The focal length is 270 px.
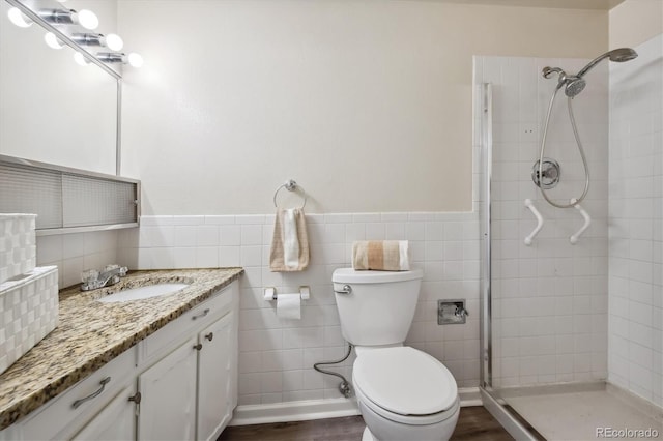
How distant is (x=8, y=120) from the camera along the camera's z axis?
94cm

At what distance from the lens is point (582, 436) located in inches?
51.9

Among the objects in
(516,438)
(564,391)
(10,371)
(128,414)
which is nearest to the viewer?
(10,371)

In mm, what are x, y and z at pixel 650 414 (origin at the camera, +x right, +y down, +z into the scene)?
(1675, 1021, 1420)

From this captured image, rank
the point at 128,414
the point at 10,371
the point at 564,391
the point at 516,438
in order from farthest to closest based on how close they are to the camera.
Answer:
the point at 564,391
the point at 516,438
the point at 128,414
the point at 10,371

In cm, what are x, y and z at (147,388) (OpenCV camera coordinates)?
(-57, 52, 84)

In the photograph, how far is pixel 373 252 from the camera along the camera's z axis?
1416mm

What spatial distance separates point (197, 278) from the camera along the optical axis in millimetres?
1305

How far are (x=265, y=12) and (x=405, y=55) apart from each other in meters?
0.83

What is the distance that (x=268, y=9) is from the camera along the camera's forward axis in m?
1.52

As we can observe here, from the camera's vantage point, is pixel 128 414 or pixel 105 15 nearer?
pixel 128 414

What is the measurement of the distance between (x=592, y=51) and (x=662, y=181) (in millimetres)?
879

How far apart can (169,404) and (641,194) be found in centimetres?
246

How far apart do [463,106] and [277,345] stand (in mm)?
1750

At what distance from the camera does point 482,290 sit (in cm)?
159

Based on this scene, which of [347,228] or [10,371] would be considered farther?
[347,228]

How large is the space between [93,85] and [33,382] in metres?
1.39

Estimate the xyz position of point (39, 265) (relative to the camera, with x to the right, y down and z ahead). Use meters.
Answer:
(-1.15, 0.18, 1.06)

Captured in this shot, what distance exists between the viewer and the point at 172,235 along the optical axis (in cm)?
149

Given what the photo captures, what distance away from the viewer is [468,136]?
5.24 feet

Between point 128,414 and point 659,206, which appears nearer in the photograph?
point 128,414

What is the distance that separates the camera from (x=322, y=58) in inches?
60.7

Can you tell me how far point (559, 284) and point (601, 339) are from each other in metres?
0.43
